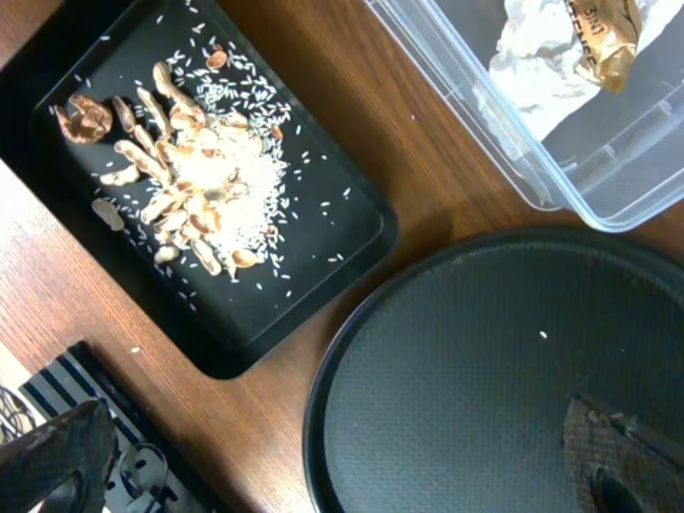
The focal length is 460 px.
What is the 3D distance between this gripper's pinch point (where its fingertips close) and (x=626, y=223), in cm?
21.7

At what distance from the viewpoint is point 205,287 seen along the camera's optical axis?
0.38 metres

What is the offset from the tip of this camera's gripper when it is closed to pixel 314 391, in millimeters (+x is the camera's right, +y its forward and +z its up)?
(-22, 277, -74)

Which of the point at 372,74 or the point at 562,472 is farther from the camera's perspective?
the point at 562,472

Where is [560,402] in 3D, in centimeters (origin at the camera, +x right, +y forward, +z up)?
(17.8, 37.3, -11.9)

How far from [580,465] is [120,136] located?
1.211 ft

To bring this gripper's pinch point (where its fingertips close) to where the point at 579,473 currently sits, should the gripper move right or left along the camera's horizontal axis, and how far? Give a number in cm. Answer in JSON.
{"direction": "right", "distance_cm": 4.7}

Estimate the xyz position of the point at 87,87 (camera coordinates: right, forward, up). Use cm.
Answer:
(-19.5, 35.2, 12.9)

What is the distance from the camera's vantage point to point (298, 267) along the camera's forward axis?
36.7 centimetres

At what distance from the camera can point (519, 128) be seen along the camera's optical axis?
0.802ft

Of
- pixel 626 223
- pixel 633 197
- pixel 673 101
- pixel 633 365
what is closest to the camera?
pixel 626 223

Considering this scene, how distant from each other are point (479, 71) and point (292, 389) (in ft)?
0.92

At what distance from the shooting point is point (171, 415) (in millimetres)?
398

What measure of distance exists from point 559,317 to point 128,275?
13.32 inches

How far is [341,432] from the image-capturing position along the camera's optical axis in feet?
1.28

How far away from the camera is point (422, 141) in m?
0.35

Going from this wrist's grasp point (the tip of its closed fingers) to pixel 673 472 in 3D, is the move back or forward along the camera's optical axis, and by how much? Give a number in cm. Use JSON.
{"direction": "back", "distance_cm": 3.0}

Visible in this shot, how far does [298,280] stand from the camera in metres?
0.37

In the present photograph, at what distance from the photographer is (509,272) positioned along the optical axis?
35.6cm

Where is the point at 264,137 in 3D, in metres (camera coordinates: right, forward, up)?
(-0.059, 0.349, 0.090)

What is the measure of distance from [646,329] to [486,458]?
16.4 centimetres

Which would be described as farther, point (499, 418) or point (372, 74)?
point (499, 418)

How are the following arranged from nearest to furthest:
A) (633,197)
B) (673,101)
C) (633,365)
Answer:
1. (633,197)
2. (673,101)
3. (633,365)

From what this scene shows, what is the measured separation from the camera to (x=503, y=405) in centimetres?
37.7

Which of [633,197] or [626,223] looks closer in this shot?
[626,223]

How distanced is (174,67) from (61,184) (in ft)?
0.42

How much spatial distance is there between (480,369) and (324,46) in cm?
27.8
